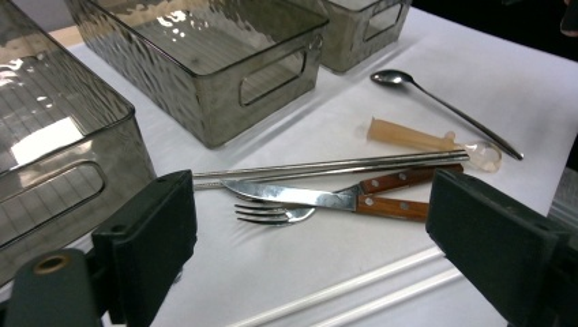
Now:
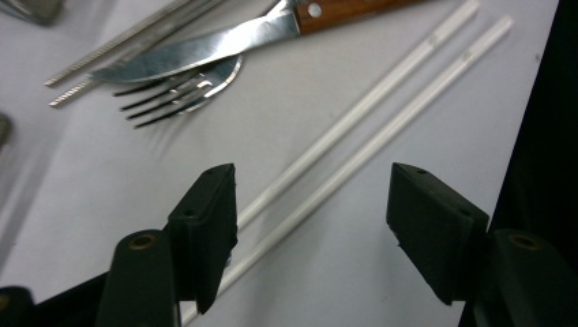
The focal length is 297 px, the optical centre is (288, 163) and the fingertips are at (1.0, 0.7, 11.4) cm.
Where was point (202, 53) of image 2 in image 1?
[293, 196]
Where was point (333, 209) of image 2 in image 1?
out of view
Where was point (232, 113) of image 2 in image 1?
[294, 239]
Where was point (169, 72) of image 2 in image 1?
[268, 198]
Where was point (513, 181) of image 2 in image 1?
out of view
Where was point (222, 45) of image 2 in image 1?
[307, 197]
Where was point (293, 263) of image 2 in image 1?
out of view
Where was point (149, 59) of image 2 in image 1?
[259, 187]
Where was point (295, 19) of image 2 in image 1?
[355, 201]
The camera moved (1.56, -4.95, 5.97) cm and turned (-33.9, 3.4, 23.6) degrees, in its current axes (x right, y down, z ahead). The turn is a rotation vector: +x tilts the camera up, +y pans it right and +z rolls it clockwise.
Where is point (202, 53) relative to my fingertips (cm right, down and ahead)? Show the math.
Match in image 1: (293, 196)
Lens distortion: small
With the camera's turn undone = (293, 196) rotated by (33.9, -3.4, -23.6) degrees = (250, 12)
Parallax in x = 250 - 202 = 48 px
Pixels from centre = 250 - 288 = -38 px
Depth = (focal length × move right - pixels from centre × move ahead) / parallax = (297 × 1.56 - (-38) × 5.97) / 48 = (463.32 - (-226.86)) / 48 = 690.18 / 48 = 14.4 cm
Right of the camera = (x - centre x) × depth / focal length = (202 - 288) × 14.4 / 297 = -4.2 cm
Down from the camera = (y - centre y) × depth / focal length = (53 - 163) × 14.4 / 297 = -5.3 cm
Offset = (right, down, depth) - fingertips = (-4.2, -5.3, 14.4) - (1.0, 0.7, 11.4) = (-5.2, -6.0, 3.0) cm
If I closed now, would that point be between the fingertips? no
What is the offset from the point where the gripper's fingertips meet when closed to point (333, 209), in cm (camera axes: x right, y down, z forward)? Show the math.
Match in image 1: out of view, so can't triangulate
Depth ≈ 14.3 cm
Right of the camera = (x - centre x) × depth / focal length = (333 - 288) × 14.3 / 297 = 2.2 cm
Down from the camera = (y - centre y) × depth / focal length = (209 - 163) × 14.3 / 297 = 2.2 cm
Offset = (right, down, depth) - fingertips = (2.2, 2.2, 14.3) - (1.0, 0.7, 11.4) = (1.2, 1.5, 2.9) cm
If I closed now, would that point be between the fingertips? no
